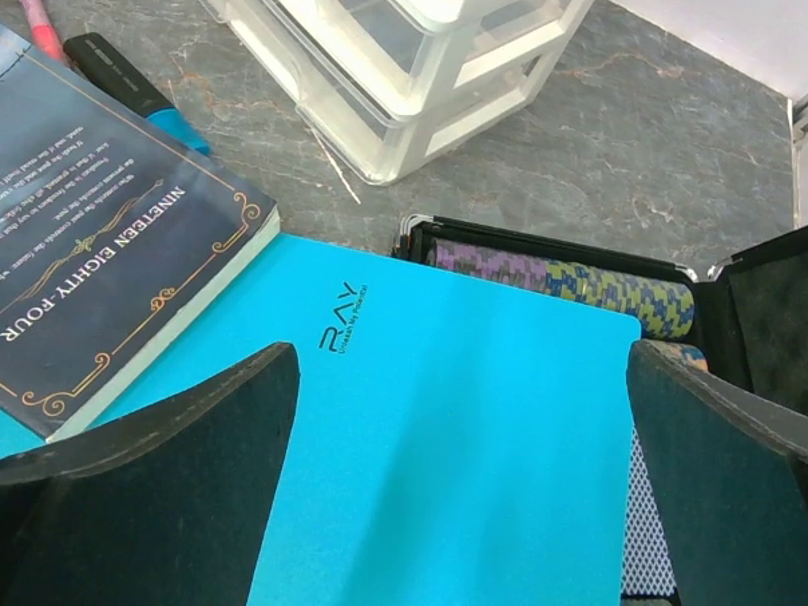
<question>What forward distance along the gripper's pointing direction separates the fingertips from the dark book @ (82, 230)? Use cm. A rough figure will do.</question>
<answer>11 cm</answer>
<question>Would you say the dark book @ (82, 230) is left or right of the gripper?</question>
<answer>left</answer>
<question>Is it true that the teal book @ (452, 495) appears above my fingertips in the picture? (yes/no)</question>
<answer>no</answer>
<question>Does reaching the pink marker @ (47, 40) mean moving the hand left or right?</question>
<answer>left</answer>
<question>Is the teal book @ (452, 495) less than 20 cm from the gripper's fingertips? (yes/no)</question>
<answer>yes</answer>
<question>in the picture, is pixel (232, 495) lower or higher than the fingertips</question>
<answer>lower</answer>
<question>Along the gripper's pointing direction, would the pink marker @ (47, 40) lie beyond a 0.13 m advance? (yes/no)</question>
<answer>yes</answer>
